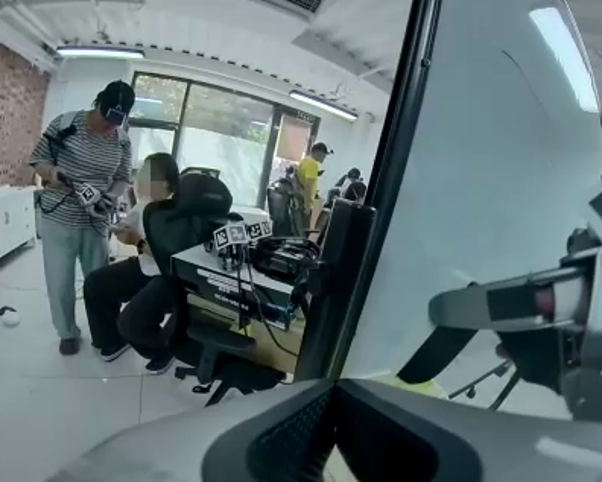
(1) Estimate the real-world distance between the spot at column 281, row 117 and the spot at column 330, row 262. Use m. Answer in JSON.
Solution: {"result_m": 3.521}
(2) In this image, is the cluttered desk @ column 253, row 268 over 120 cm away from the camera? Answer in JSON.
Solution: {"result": false}
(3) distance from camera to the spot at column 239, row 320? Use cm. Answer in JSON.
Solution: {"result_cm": 82.7}
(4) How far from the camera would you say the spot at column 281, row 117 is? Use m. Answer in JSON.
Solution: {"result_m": 3.169}
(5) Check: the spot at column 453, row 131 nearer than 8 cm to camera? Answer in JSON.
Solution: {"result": false}
